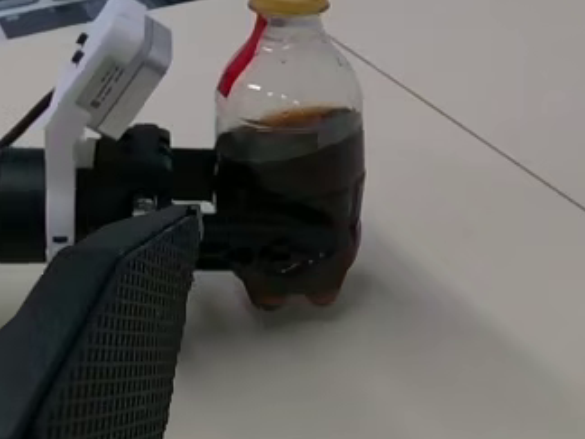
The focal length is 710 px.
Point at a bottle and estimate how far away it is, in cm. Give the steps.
Location: (289, 100)
Opposite edges: (217, 128), (362, 128)
Size in pixels = 362 − 217 = 145 px
Real size ≈ 6.0 cm
Depth = focal length × real size ÷ size in pixels = 710 × 6.0 ÷ 145 = 29.4 cm
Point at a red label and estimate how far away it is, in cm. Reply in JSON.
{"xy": [244, 55], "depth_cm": 28.7}
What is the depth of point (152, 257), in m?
0.08
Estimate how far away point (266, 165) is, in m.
0.28
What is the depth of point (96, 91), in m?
0.25
